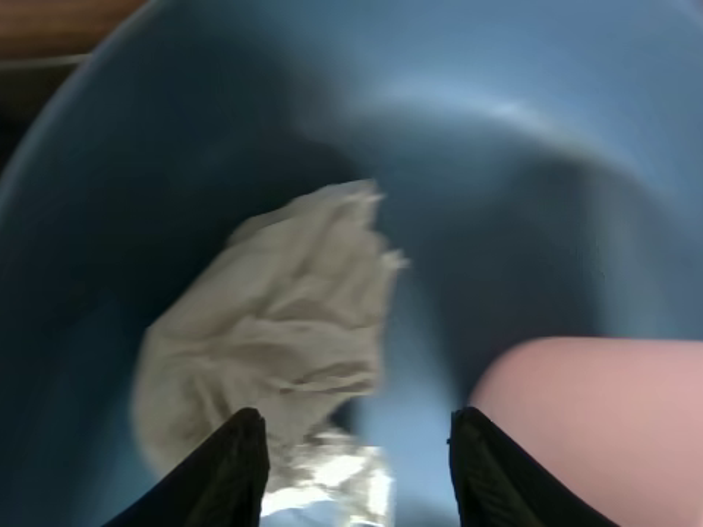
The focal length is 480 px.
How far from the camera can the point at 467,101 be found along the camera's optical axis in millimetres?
140

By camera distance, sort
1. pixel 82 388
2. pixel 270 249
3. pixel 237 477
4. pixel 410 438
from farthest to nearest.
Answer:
pixel 410 438 → pixel 270 249 → pixel 82 388 → pixel 237 477

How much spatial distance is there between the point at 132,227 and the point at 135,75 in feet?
0.103

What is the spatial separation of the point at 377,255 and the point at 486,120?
0.180 feet

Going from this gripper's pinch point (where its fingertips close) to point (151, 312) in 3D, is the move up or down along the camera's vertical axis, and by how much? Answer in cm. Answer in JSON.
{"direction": "up", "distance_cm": 2.2}

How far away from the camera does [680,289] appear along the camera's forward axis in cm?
14.6

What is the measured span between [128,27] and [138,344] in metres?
0.068

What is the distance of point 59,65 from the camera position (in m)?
0.121

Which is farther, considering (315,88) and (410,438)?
(410,438)

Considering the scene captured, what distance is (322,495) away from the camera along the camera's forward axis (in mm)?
121

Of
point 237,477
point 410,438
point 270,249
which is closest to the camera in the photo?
point 237,477

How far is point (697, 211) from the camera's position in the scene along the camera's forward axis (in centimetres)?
13.7

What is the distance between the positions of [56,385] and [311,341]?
0.182 feet

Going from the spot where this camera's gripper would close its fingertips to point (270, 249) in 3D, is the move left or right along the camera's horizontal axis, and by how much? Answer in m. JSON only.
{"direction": "left", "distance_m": 0.020}

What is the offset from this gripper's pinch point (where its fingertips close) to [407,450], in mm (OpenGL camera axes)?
(17, -22, -46)

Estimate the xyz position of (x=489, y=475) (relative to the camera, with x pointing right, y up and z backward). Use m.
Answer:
(0.020, -0.031, -0.070)

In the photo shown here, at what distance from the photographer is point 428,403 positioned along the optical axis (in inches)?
5.66

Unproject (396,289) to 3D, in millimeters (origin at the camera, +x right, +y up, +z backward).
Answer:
(13, -8, -141)

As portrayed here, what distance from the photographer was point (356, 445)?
0.127m

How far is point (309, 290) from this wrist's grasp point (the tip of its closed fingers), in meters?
0.039

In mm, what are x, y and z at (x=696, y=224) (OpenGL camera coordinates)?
(102, 11, -138)

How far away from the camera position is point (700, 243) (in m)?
0.139

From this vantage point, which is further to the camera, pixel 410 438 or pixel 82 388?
pixel 410 438

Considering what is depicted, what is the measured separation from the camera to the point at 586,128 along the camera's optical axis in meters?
0.146

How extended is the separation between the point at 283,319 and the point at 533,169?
0.300ft

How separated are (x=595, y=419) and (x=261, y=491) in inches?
2.66

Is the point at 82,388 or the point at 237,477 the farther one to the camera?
the point at 82,388
